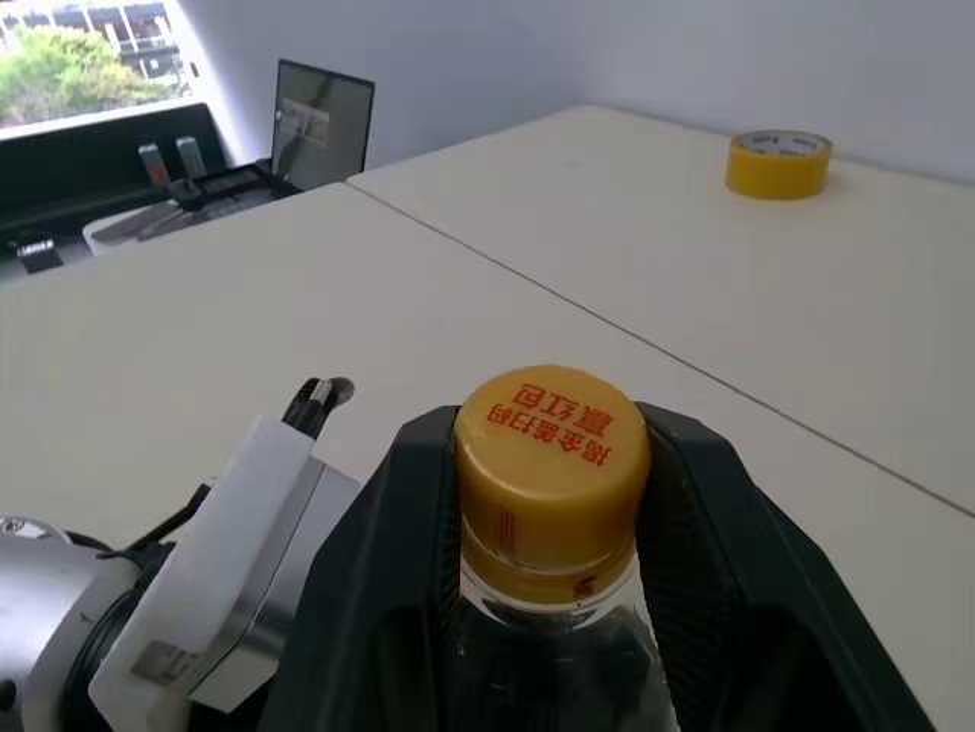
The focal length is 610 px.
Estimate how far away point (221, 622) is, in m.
0.103
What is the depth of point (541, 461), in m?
0.079
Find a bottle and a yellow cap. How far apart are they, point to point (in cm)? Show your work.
Bottle: at (553, 654), depth ~ 9.5 cm
Yellow cap: at (553, 443), depth ~ 8.1 cm
Difference in the image plane ~ 3.6 cm
Depth difference = 9.5 - 8.1 = 1.4 cm
Total distance = sqrt(difference in the image plane**2 + depth difference**2) = sqrt(3.6**2 + 1.4**2) = 3.9 cm
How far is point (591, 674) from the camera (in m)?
0.096
